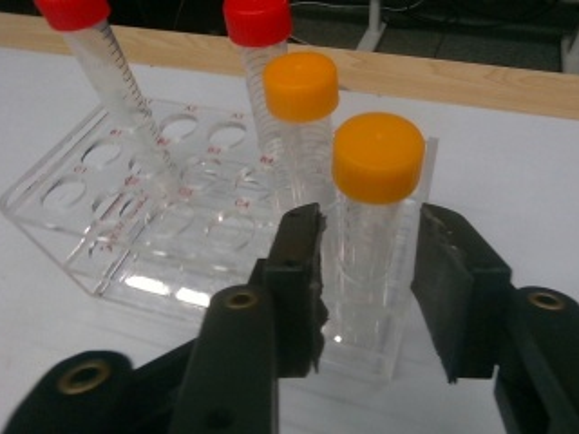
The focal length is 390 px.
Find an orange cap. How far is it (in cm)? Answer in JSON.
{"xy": [377, 158], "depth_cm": 8.6}
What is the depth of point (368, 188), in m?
0.088
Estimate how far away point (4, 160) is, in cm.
27.1
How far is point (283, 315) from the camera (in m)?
0.076
